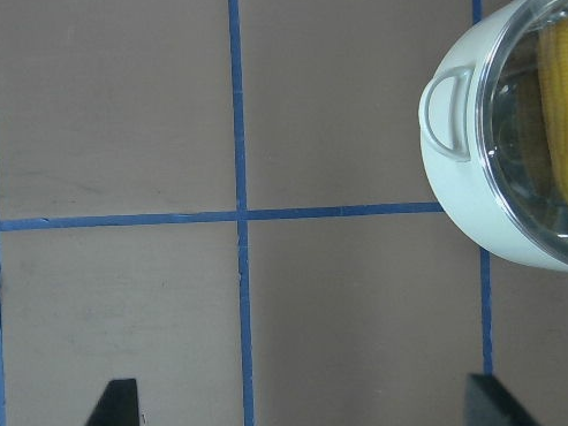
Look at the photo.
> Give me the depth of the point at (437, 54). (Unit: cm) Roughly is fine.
About 53 cm.
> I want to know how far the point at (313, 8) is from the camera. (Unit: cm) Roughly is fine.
The depth is 52 cm.
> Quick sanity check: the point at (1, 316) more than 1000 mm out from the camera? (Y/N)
N
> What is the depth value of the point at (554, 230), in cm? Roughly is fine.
Around 46 cm.
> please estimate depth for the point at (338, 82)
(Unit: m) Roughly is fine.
Looks like 0.52 m.
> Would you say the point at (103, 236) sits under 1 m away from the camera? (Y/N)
Y
